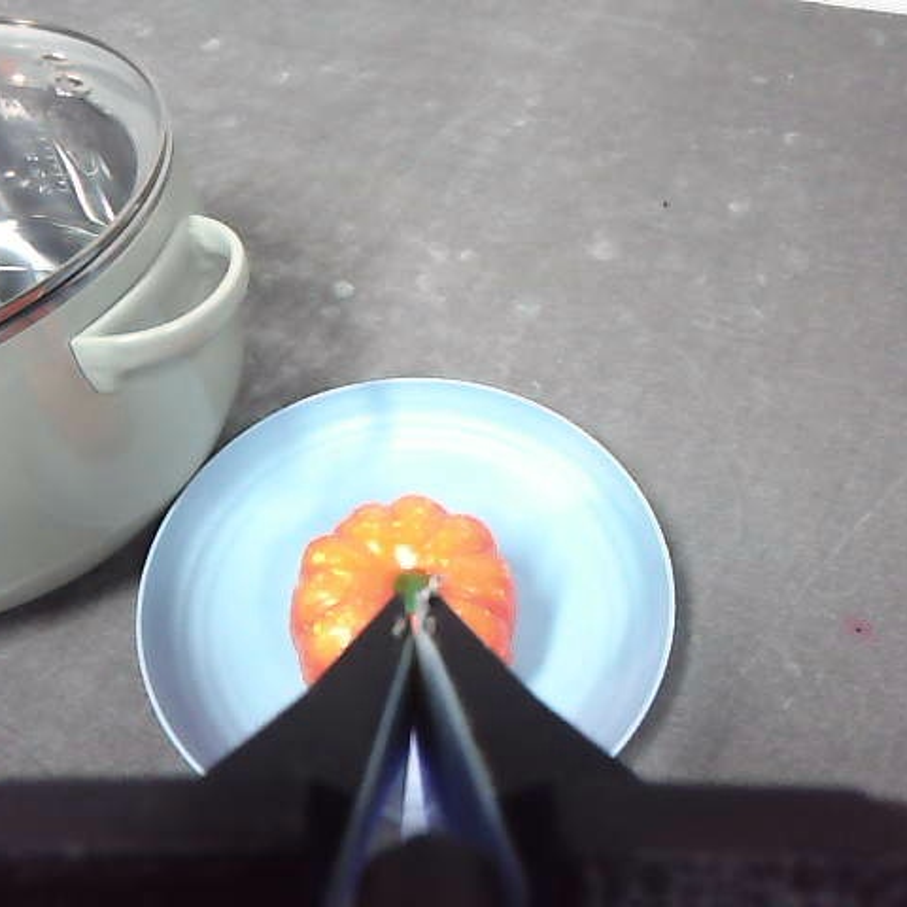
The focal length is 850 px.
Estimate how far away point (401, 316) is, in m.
0.447
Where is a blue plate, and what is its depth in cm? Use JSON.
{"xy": [479, 448], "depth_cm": 37.9}
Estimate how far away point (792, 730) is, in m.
0.302
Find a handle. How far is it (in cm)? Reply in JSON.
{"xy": [108, 350], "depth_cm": 27.2}
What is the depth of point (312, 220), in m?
0.502
